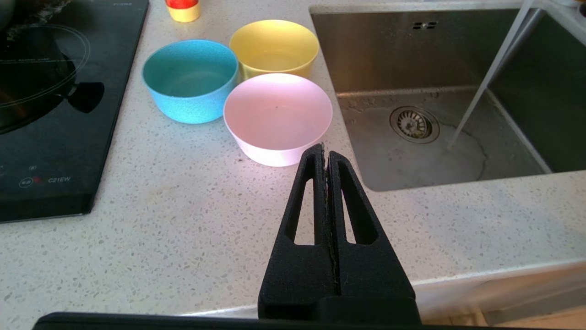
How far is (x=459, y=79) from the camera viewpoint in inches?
30.30

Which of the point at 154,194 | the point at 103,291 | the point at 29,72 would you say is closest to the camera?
the point at 103,291

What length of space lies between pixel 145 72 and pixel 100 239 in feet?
0.635

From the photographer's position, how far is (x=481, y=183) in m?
0.342

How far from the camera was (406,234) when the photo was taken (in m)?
0.304

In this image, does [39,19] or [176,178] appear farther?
[39,19]

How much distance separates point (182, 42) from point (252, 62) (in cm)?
10.1

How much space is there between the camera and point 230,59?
379mm

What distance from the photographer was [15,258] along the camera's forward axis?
277mm

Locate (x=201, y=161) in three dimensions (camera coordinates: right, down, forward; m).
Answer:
(-0.104, -0.006, 0.347)

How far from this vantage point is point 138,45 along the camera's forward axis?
46.2cm

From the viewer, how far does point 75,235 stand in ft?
0.957

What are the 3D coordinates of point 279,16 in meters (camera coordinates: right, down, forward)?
(-0.019, -0.275, 0.543)

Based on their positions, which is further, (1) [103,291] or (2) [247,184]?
(2) [247,184]

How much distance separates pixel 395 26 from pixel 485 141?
0.340m

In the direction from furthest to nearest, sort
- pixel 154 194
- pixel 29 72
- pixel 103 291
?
pixel 29 72 → pixel 154 194 → pixel 103 291

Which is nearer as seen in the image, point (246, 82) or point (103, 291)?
point (103, 291)

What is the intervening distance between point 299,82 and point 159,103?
0.549ft

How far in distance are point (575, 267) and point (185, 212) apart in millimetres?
413

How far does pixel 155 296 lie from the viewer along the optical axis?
0.261 metres

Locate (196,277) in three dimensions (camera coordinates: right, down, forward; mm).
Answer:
(-87, 102, 272)

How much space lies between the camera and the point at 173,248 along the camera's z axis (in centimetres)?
28.7

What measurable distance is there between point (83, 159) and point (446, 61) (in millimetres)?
766
